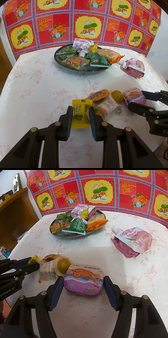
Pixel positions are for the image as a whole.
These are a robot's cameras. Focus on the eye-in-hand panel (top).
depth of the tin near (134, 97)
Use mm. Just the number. 136
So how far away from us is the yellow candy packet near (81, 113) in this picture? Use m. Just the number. 0.106
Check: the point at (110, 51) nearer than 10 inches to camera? yes
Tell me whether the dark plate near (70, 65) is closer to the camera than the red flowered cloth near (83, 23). yes
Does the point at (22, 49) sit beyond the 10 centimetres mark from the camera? yes
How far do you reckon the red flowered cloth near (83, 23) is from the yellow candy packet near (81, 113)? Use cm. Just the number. 33.0
